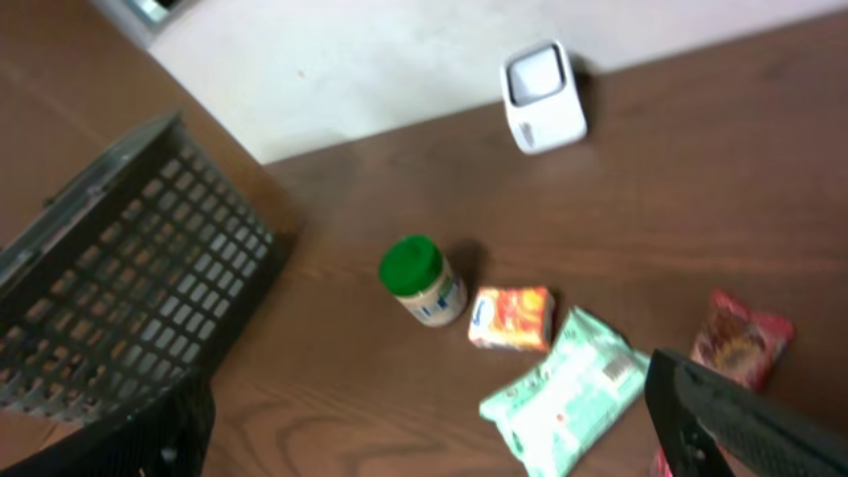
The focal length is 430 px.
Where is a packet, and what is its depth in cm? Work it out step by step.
Location: (554, 410)
Edge pixels: (512, 450), (621, 338)
Apparent size = √((621 - 512)² + (450 - 338)²) = 156 px
Physical size ≈ 12.3 cm
Distance = focal length × physical size / apparent size = 430 × 12.3 / 156 = 33.9 cm
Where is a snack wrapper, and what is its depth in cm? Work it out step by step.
Location: (510, 313)
Edge pixels: (472, 315), (550, 319)
Apparent size = √((550 - 472)² + (319 - 315)²) = 78 px
Physical size ≈ 7.2 cm
Distance = focal length × physical size / apparent size = 430 × 7.2 / 78 = 39.7 cm
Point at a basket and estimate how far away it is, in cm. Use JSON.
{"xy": [139, 269], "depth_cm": 53.3}
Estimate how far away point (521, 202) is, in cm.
52.3
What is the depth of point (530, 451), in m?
0.314
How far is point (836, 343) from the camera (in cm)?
28.2
